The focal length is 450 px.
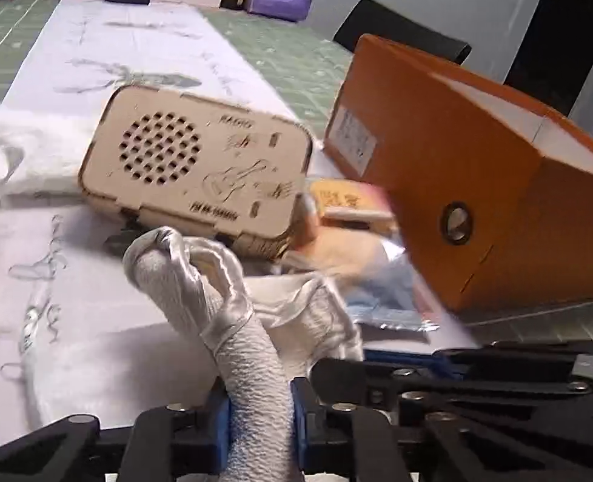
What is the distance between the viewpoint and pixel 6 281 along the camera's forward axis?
186 mm

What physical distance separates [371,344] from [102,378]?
133mm

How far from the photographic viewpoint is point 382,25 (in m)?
0.93

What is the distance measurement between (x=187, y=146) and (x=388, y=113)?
0.17m

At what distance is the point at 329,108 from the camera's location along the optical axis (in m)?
0.53

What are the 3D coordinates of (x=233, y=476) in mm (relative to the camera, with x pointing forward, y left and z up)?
(103, 16, -59)

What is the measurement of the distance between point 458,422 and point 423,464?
0.01 m

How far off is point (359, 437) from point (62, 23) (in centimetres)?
73.9

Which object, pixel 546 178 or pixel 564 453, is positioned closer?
pixel 564 453

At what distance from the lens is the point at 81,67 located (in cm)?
43.9

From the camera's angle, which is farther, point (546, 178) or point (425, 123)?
point (425, 123)

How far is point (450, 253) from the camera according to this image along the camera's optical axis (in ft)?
0.90

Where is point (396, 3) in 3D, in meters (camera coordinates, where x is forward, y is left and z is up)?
(1.206, -0.308, 0.717)

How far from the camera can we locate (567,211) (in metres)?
0.25

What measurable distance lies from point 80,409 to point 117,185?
113 mm

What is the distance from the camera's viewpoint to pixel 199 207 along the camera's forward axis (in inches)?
8.61

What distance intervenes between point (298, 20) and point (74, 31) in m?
0.65

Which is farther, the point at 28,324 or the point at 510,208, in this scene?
the point at 510,208

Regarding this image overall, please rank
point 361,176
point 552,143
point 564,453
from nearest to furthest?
point 564,453
point 361,176
point 552,143

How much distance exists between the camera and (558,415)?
94 millimetres

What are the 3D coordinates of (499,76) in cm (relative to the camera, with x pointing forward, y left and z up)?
(152.9, -77.7, 64.0)

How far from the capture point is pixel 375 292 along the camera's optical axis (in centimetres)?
23.2

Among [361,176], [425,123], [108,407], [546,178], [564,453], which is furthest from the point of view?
[361,176]
